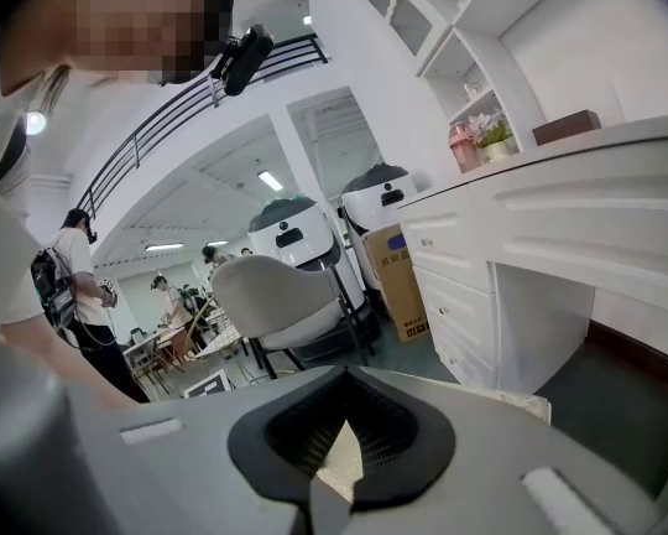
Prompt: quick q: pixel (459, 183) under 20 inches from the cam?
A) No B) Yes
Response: B)

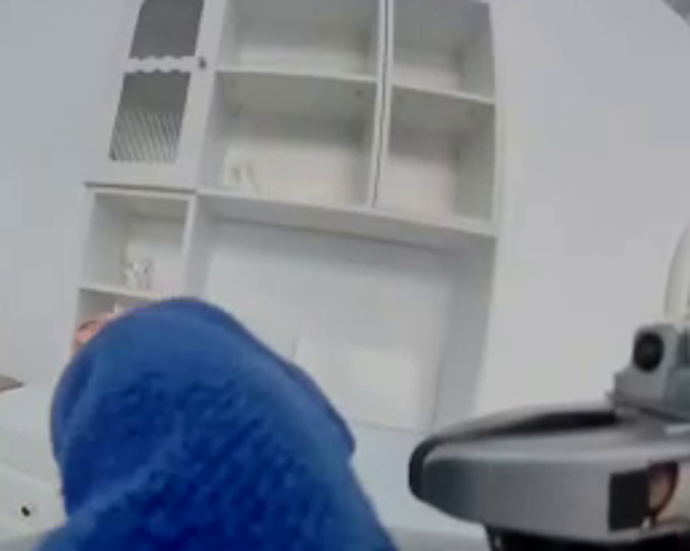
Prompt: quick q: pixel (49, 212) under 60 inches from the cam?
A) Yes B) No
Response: A)

